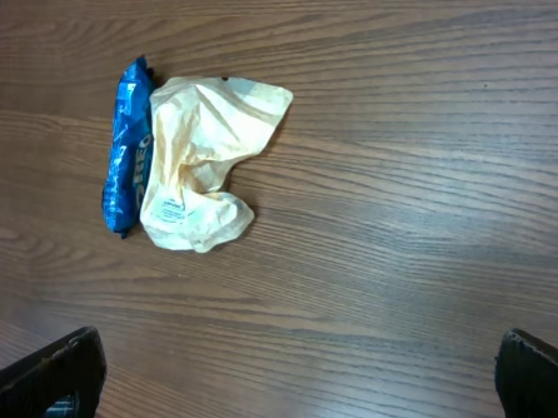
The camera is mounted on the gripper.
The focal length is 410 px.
Relative to the gripper, the small blue packet is on the left.
To be level with the small blue packet, the gripper must still advance 32.4cm.
